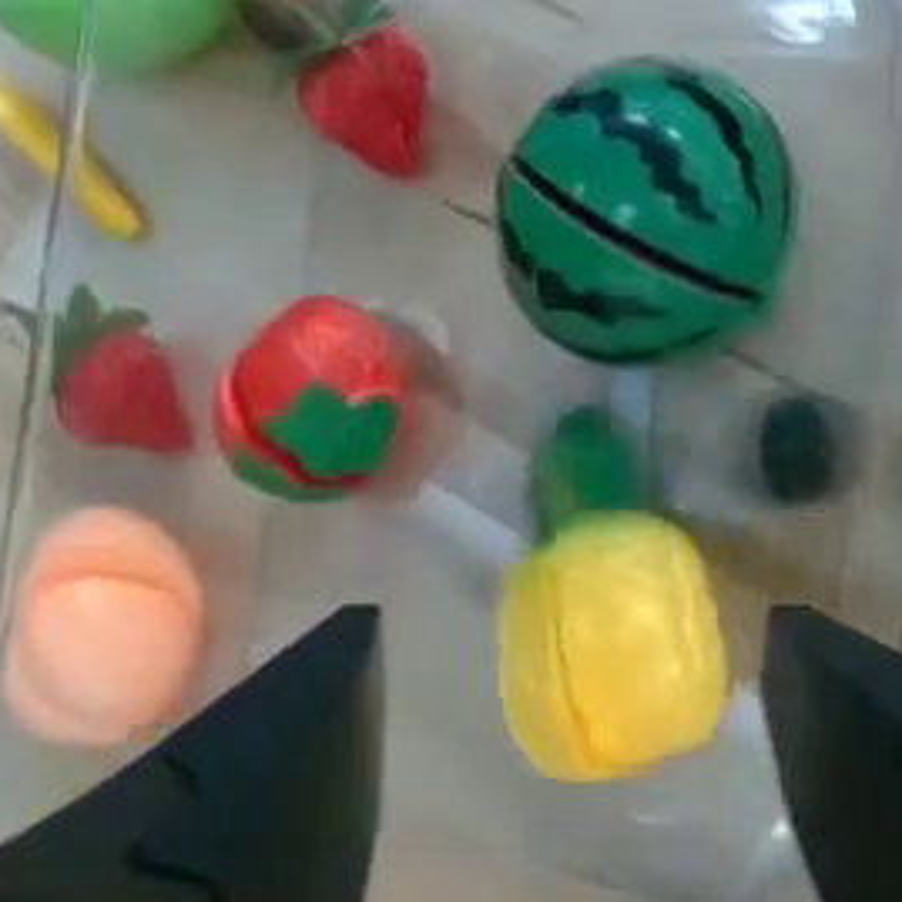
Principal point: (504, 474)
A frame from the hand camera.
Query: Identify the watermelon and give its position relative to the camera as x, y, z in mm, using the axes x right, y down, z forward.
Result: (27, -47, 200)
